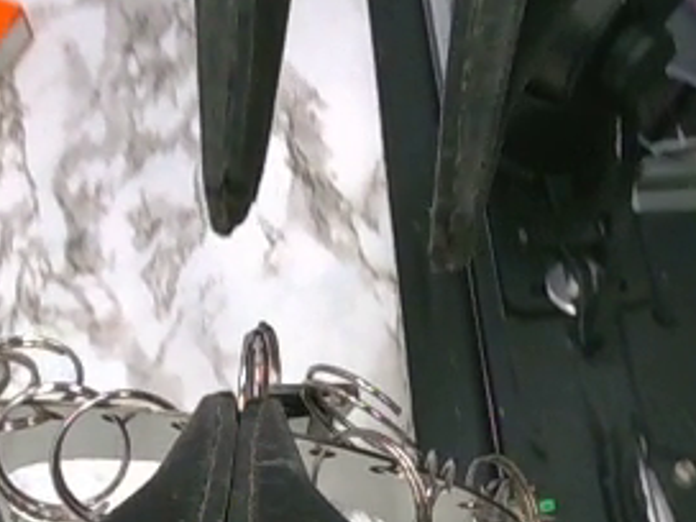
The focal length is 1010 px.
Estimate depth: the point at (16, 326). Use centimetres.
47.0 cm.

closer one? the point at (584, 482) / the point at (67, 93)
The point at (584, 482).

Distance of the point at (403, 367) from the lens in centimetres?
46.5 cm.

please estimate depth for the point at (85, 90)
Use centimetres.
55.0 cm.

